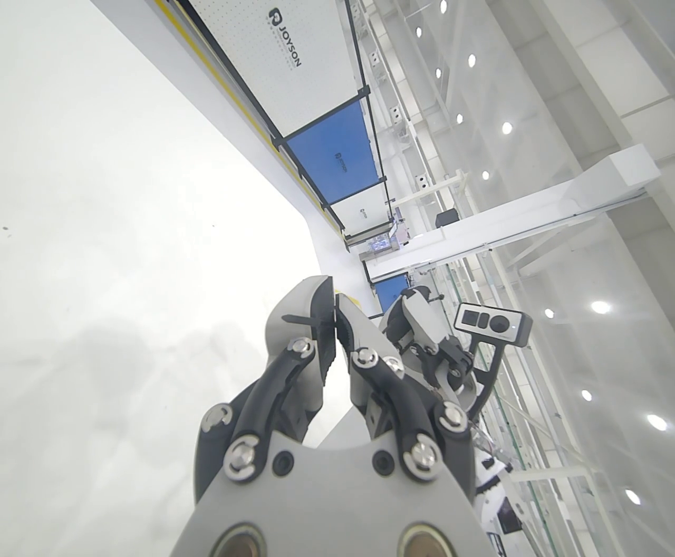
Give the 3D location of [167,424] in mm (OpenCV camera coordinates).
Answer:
(-141, 119, 201)

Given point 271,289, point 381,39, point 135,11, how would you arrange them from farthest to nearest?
point 381,39
point 135,11
point 271,289

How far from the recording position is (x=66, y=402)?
150 millimetres

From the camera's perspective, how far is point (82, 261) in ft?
0.582

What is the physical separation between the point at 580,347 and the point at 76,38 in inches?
193.79

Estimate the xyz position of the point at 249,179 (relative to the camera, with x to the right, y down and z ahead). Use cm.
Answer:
(-15.8, -20.5, 45.3)

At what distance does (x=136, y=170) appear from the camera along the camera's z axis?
238 mm

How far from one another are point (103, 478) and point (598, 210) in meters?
3.903

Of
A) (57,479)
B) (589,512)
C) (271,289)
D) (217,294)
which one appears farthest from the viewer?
(589,512)

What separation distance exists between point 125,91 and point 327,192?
92.39 inches

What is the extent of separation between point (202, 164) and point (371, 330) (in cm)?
36.5

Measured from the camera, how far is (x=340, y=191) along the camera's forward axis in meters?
2.494

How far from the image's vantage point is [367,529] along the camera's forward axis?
0.047m

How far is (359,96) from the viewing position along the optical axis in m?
1.689

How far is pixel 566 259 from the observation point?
3.198m

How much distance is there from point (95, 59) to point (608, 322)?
178.36 inches

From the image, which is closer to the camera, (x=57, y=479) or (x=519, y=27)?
(x=57, y=479)

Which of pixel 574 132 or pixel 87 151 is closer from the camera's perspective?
pixel 87 151

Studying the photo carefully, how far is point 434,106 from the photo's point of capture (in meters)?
4.440

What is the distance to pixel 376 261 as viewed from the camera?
3649 mm

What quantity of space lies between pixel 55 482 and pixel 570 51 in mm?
4767

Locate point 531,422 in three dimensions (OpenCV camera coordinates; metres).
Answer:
(3.375, 2.296, 3.956)

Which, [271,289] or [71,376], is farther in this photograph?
[271,289]
